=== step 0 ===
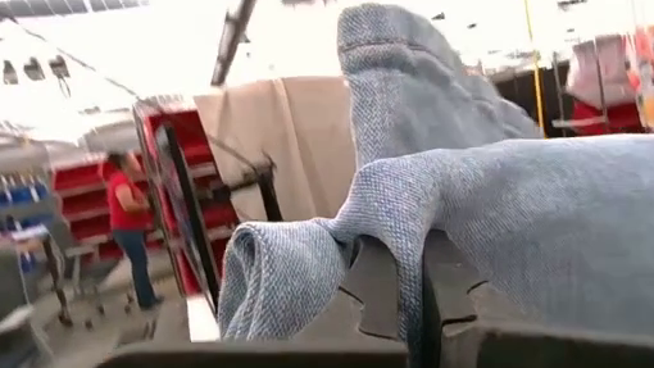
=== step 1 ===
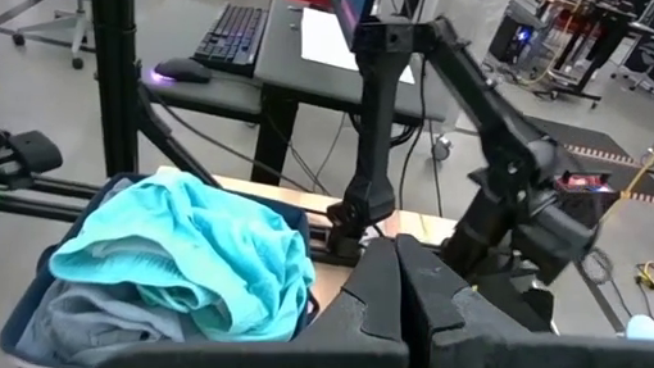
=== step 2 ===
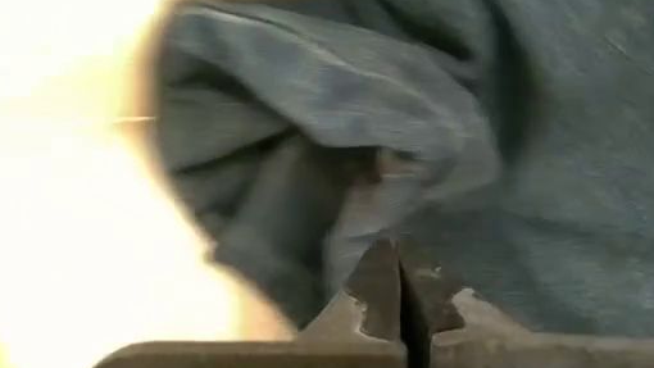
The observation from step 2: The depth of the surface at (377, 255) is 9.0 centimetres.
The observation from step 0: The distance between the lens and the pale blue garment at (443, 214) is 11.0 centimetres.
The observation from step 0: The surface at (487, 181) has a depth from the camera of 11.5 centimetres.
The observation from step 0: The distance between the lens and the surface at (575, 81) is 353.9 centimetres.
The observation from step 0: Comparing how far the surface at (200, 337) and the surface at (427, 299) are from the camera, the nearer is the surface at (427, 299).
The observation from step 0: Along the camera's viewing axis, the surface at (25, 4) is 275.4 centimetres out.
